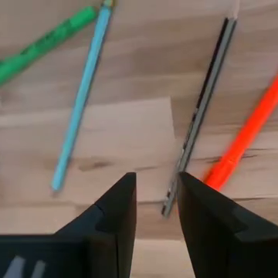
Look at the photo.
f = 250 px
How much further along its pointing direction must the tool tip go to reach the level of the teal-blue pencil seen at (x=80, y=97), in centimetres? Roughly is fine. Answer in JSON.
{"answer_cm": 10}
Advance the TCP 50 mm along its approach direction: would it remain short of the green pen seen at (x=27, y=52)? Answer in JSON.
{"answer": true}
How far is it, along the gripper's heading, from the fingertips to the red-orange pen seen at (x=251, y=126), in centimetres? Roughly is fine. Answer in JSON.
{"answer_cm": 7}
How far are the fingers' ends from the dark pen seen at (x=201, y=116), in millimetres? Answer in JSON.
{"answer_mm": 91}
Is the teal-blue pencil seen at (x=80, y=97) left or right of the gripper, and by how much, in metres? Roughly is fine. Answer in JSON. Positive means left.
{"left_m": 0.05}
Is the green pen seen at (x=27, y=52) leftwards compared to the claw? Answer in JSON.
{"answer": true}
